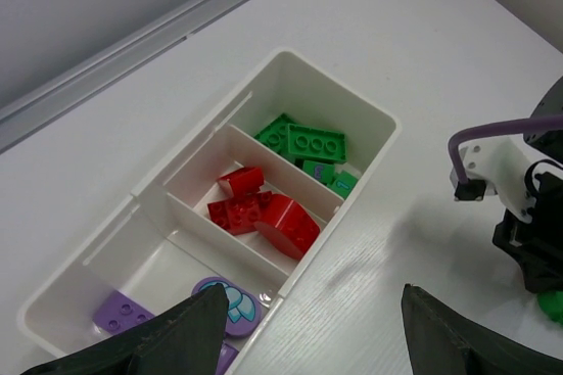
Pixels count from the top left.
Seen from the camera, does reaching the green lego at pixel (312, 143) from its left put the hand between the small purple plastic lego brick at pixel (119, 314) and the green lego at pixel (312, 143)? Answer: yes
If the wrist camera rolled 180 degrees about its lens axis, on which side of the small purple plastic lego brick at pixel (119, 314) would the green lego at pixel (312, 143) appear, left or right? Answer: left
